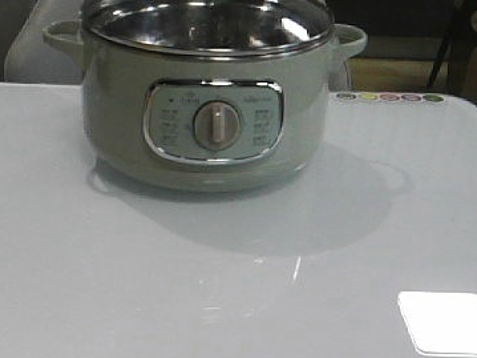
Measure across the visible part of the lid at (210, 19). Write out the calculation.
True span ≈ 22.9 cm
Opposite edges: (83, 21), (332, 18)
Span in the image = √((332 − 83)² + (21 − 18)²) = 249 px
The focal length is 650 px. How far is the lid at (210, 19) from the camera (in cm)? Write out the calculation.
Depth = focal length × true span ÷ span in the image = 650 × 22.9 ÷ 249 = 59.8 cm
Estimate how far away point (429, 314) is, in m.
0.488
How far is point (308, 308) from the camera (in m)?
0.486
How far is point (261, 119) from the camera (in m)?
0.553
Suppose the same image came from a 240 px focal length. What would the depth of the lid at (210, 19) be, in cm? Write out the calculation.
Depth = focal length × true span ÷ span in the image = 240 × 22.9 ÷ 249 = 22.1 cm
